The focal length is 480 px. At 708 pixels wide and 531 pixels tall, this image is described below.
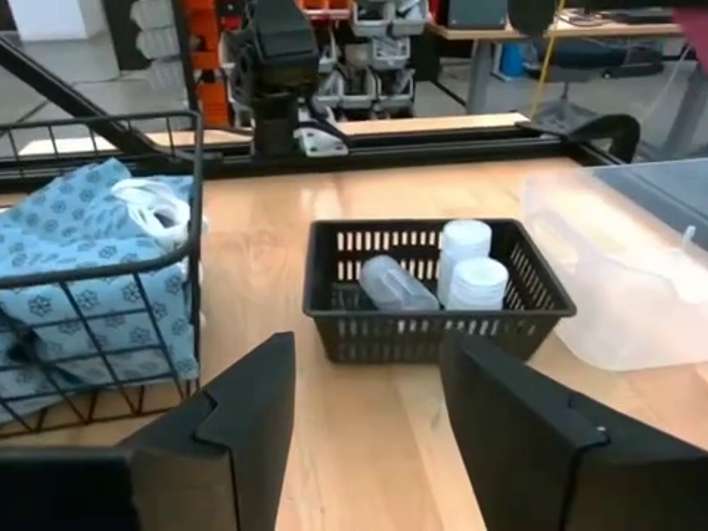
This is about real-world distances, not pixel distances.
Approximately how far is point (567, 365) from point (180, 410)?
0.983ft

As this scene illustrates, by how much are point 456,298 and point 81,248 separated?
0.21 m

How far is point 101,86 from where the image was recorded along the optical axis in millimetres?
3480

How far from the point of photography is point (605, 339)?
30.1cm

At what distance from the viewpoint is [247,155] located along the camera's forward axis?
1.822 feet

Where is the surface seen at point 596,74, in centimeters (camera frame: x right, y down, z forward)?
(130.3, -103.1, 266.6)

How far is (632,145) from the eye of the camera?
1.965ft

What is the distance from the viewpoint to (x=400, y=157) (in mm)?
565

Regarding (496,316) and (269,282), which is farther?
(269,282)

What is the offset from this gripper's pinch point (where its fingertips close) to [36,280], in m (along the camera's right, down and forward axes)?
(-0.123, -0.013, 0.063)

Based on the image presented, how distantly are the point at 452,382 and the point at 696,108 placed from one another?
3.00m

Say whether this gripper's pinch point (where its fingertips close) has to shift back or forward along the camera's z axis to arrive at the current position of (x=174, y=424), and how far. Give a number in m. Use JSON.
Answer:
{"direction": "back", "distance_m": 0.048}

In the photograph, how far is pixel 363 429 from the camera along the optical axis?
26.9 centimetres

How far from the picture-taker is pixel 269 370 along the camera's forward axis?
81 millimetres

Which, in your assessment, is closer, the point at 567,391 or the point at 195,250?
the point at 567,391

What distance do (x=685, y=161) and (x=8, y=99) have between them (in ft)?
13.46

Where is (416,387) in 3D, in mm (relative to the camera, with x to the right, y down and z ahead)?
(38, 75, 296)

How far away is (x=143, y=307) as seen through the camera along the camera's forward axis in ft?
0.68

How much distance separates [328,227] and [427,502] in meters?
0.19

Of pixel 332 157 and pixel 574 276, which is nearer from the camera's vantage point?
pixel 574 276

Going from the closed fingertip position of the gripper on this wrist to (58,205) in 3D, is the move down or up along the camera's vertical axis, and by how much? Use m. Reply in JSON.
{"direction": "up", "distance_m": 0.060}

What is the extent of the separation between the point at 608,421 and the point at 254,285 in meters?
0.34

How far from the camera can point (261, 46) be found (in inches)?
18.24

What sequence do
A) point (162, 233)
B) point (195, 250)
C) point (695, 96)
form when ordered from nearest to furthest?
point (195, 250), point (162, 233), point (695, 96)

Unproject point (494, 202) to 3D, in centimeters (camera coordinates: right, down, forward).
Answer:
(14.2, -6.4, 49.6)

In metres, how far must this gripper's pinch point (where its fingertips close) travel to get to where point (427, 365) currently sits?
0.21

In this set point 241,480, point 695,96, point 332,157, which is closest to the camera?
point 241,480
